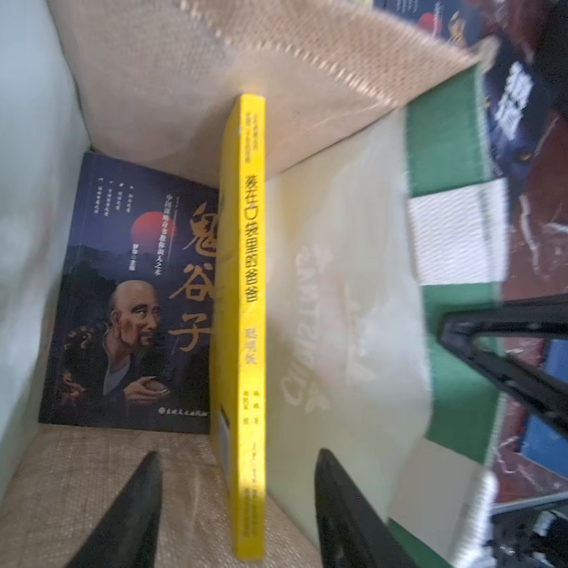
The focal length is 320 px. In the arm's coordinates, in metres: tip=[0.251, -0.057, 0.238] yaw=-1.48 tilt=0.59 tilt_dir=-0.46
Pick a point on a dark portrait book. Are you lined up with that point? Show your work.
Dark portrait book: at (124, 295)
Spot straight below the gripper: (166, 353)
Gap right in the image ~ -0.034 m
Gap up in the image ~ 0.046 m
Image right, in the arm's axes = (cos(yaw), sin(yaw)) = (cos(-1.48), sin(-1.48)) = (0.091, -0.996)
Image up, in the arm's axes = (-sin(yaw), cos(yaw)) = (0.996, 0.091)
Move = gap right * image right + gap up * image up = -0.034 * (0.091, -0.996) + 0.046 * (0.996, 0.091) = (0.043, 0.038) m
Target = tip + move = (0.251, -0.057) + (0.043, 0.038) = (0.294, -0.019) m
Length of the move = sqrt(0.043**2 + 0.038**2) = 0.057 m
Lined up (within 0.02 m)? 0.057 >= 0.02, so no
